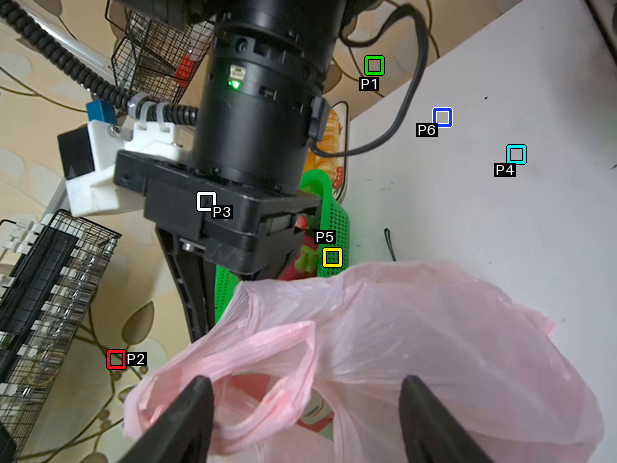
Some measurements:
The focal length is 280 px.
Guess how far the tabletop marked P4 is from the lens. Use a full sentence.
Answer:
The camera depth at the tabletop marked P4 is 33.4 cm.
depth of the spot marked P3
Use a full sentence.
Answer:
From where the picture was taken, the spot marked P3 is about 10.0 cm away.
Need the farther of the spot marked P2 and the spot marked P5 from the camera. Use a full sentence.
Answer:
Between the spot marked P2 and the spot marked P5, the object deeper in the scene is the spot marked P2.
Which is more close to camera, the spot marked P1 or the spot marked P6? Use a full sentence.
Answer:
Of the spot marked P1 and the spot marked P6, the camera is closer to the spot marked P6.
